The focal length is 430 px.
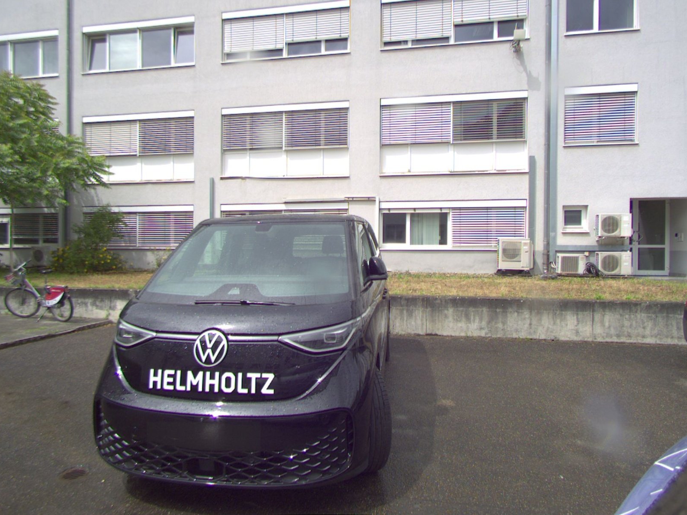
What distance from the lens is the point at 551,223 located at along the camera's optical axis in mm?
12447

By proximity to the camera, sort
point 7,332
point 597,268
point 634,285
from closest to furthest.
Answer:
point 7,332, point 634,285, point 597,268

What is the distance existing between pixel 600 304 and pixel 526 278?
166 inches

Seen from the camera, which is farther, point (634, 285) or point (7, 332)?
point (634, 285)

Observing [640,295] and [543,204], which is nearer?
[640,295]

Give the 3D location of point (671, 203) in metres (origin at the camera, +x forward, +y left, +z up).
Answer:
(13.57, -10.10, 1.61)

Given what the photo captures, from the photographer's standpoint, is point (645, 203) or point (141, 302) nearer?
point (141, 302)

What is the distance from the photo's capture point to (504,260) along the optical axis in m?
12.3

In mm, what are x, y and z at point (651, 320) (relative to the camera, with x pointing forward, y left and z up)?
(7113, -4966, -984)

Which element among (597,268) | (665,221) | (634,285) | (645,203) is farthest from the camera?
(645,203)

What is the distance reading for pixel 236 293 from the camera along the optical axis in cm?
295

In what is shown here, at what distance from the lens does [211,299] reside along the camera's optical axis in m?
2.98

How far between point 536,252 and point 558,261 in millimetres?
637

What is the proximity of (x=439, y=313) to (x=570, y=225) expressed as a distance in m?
7.13

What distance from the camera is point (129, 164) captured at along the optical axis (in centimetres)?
1454

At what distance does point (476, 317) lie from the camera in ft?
24.5

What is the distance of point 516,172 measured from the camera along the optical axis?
1257cm

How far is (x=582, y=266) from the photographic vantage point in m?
11.9

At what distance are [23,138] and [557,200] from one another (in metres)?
14.5

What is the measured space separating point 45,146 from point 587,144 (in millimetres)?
14935

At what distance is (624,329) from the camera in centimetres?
718

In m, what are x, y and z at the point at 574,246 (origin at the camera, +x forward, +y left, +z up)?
(12.31, -6.50, 0.29)

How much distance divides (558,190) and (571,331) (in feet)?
21.0
